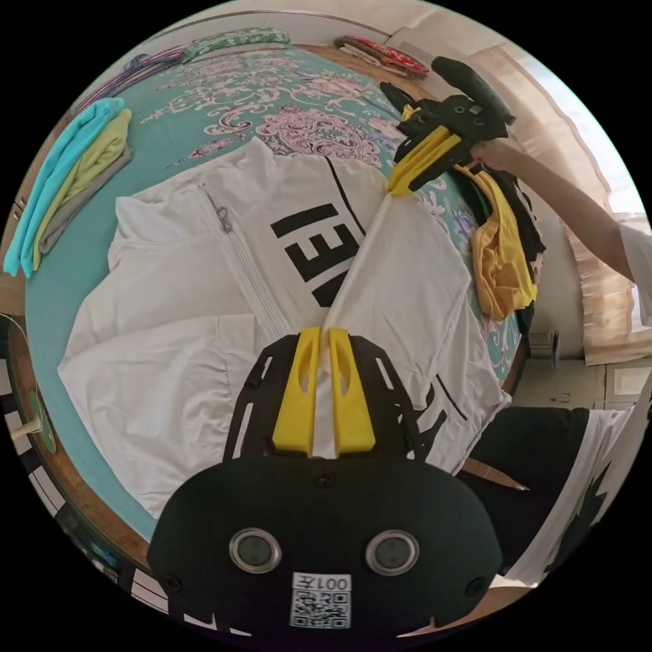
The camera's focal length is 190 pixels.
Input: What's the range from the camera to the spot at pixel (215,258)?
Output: Approximately 18.3 cm
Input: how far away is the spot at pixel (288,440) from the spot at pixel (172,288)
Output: Approximately 20.7 cm
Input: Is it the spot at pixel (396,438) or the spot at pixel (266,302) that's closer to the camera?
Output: The spot at pixel (396,438)
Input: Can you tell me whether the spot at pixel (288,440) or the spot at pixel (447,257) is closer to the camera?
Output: The spot at pixel (288,440)
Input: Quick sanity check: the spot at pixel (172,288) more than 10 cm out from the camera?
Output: Yes
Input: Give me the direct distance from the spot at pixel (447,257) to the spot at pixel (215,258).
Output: Approximately 35.4 cm
